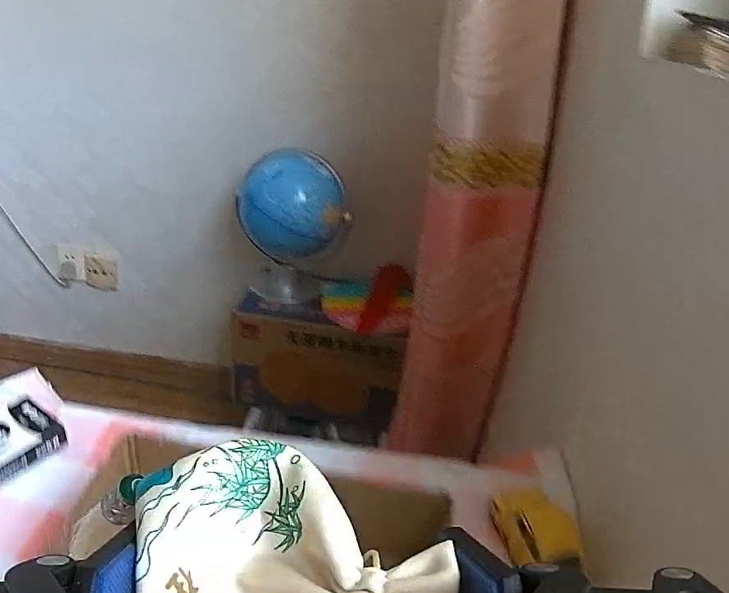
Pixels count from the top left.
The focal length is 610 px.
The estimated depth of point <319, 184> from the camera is 1.077 metres.
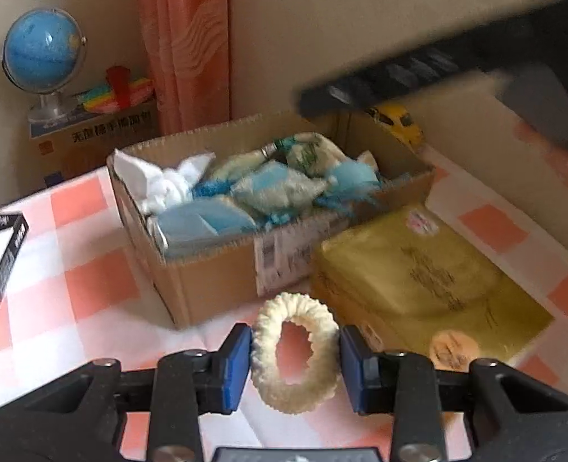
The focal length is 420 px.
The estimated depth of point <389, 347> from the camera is 0.219 metres.
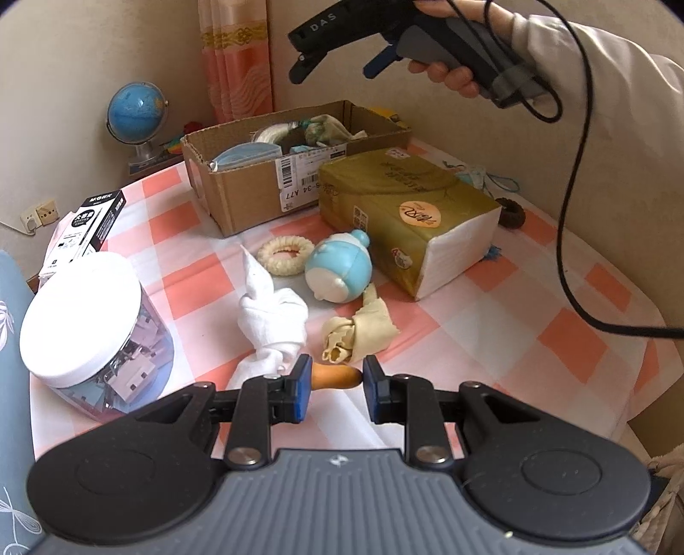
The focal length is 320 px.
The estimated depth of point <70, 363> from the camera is 0.119 metres.
